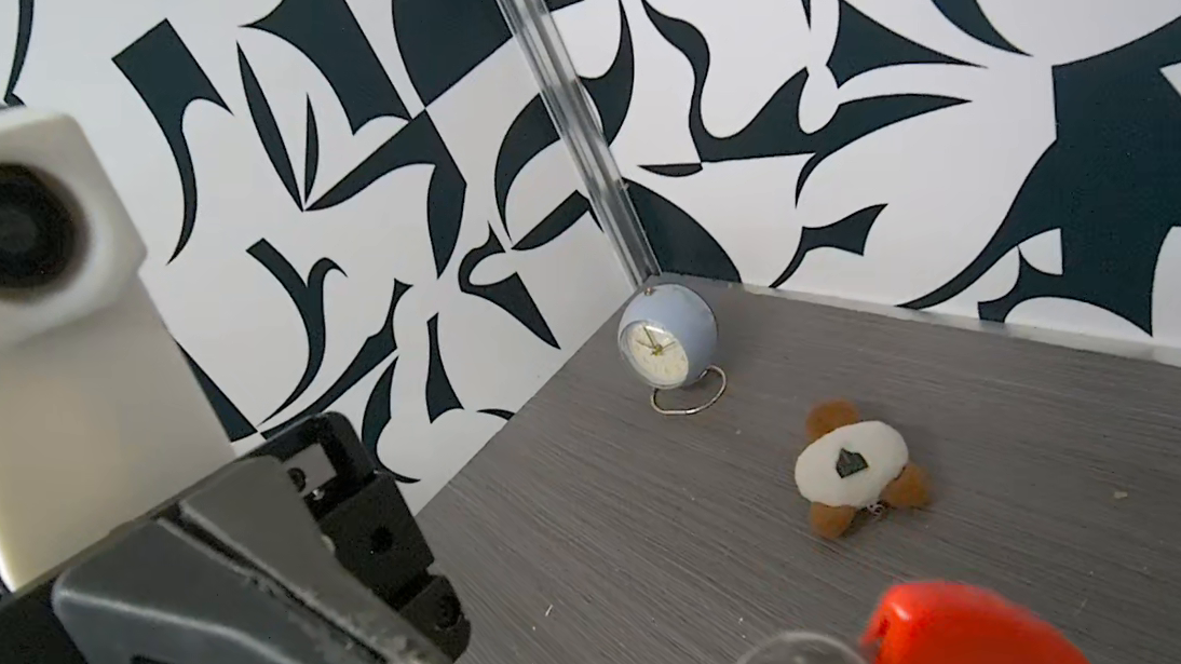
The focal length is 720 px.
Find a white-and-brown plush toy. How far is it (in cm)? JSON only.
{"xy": [854, 468], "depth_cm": 49.8}
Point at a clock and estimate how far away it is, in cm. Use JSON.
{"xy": [667, 320], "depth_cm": 63.6}
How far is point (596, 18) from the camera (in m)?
0.73
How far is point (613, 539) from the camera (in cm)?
61.1
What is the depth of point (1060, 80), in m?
0.46
